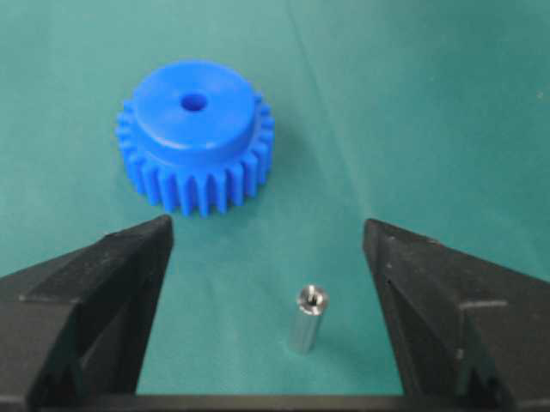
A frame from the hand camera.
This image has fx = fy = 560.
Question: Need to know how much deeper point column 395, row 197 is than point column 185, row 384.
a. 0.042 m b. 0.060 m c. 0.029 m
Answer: b

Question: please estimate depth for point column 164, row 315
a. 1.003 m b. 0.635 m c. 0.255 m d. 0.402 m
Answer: c

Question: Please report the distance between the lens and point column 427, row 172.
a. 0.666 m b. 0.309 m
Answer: b

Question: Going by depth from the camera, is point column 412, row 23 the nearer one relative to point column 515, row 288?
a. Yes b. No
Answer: b

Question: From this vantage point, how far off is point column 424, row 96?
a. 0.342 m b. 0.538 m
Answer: a

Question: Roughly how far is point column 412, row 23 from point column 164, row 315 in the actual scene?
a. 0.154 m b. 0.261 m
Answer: b

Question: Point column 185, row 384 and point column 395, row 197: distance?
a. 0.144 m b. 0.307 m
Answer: a

